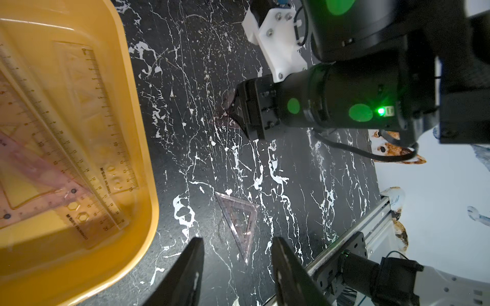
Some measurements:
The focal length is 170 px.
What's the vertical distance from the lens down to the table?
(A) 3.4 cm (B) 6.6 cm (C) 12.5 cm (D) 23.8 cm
D

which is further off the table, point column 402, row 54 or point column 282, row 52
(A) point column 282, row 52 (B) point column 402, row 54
B

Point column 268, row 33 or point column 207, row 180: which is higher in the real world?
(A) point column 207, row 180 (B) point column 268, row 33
B

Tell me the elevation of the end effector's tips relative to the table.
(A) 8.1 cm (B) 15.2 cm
B

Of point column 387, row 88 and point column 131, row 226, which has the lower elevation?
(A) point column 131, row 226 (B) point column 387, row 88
A

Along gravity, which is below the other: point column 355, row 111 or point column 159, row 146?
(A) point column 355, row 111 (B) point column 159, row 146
B

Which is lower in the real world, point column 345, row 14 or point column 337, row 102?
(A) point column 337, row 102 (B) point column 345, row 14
A

